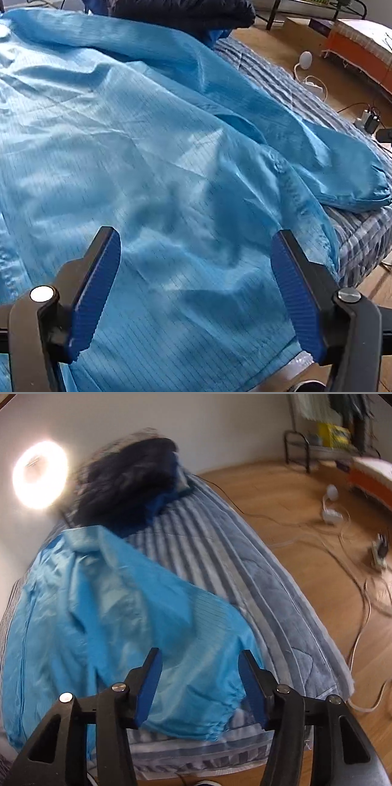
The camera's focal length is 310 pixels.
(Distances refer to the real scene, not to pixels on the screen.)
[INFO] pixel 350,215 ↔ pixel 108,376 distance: 32.0cm.
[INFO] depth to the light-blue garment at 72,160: 31.2cm.
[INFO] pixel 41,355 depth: 6.1cm.
